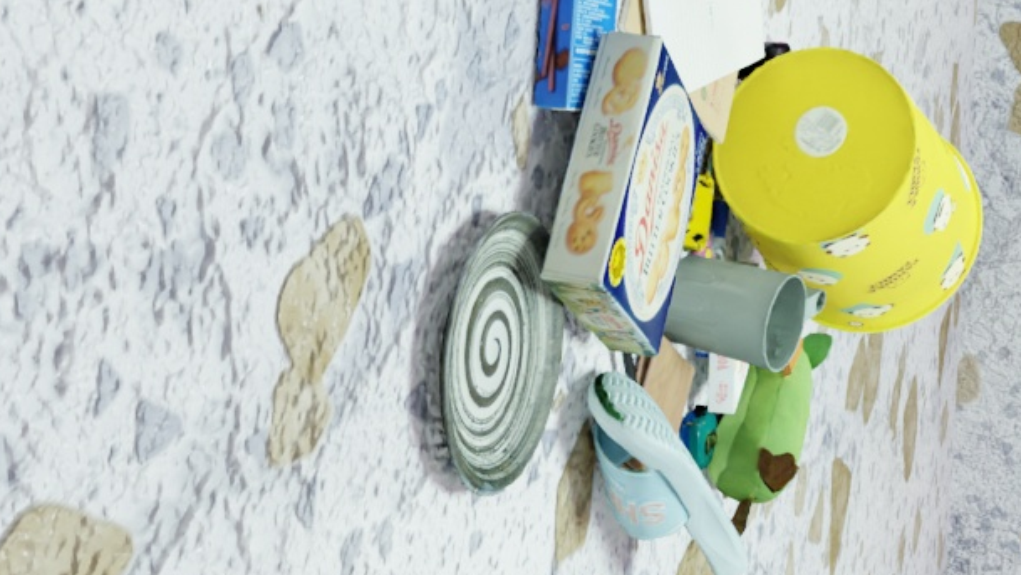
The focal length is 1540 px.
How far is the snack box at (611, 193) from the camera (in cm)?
108.6
